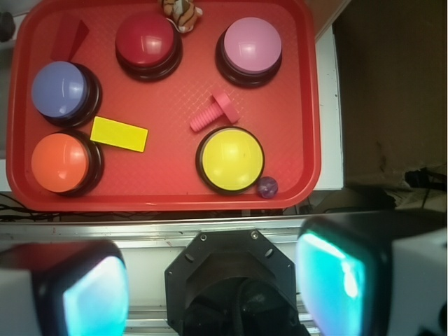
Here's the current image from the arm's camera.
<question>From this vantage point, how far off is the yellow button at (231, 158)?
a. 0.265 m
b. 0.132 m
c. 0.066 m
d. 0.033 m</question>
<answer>a</answer>
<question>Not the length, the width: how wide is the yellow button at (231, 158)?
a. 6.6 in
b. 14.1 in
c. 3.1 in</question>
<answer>c</answer>
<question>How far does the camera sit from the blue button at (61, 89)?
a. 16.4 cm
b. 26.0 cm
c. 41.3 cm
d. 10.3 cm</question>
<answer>b</answer>
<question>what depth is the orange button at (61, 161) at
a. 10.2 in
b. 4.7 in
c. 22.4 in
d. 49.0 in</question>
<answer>a</answer>
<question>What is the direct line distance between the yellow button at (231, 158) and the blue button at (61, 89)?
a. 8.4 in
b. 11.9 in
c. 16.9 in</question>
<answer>a</answer>
